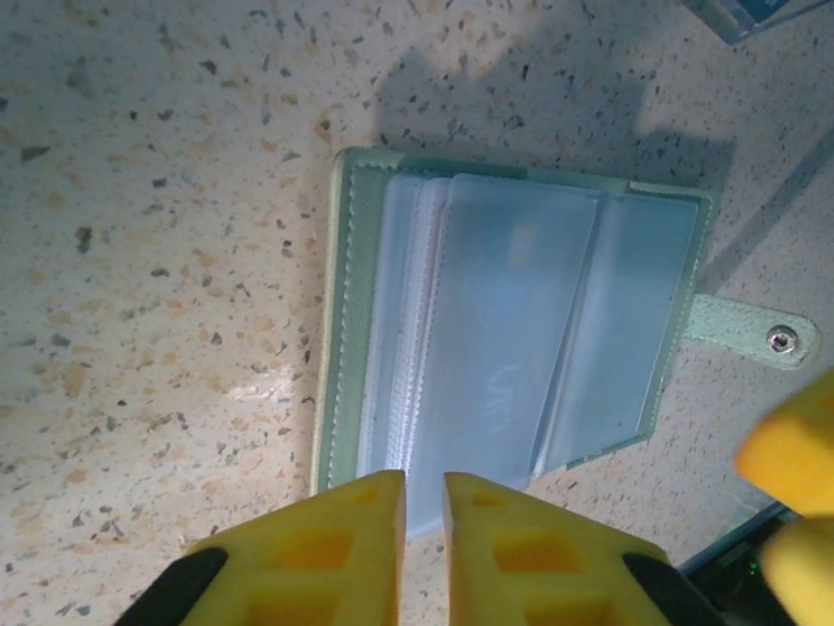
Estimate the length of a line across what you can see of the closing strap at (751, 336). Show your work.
Actual span ≈ 2.1 cm
Endpoints: (745, 357), (761, 306)
Span in the image = √((761 - 745)² + (357 - 306)²) = 53 px
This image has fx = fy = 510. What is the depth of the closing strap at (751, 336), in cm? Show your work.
Distance = focal length × actual span / span in the image = 510 × 2.1 / 53 = 20.2 cm
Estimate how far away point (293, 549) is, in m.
0.070
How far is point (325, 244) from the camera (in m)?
0.109
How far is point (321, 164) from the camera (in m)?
0.103
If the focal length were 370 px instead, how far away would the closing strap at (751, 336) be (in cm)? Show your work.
Distance = focal length × actual span / span in the image = 370 × 2.1 / 53 = 14.7 cm
